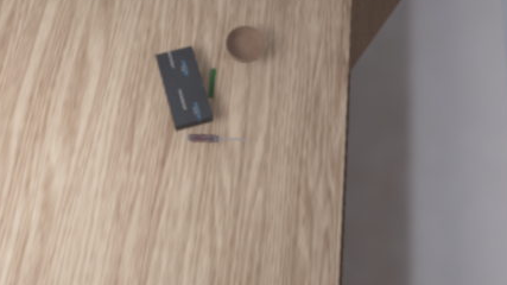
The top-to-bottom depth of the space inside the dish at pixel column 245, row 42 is 2.6 centimetres.
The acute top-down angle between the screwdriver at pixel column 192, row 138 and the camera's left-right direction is 1°.
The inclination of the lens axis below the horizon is 73°.
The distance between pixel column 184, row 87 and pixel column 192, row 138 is 11.0 centimetres.
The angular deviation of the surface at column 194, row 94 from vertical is 90°.
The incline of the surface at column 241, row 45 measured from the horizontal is 0°.
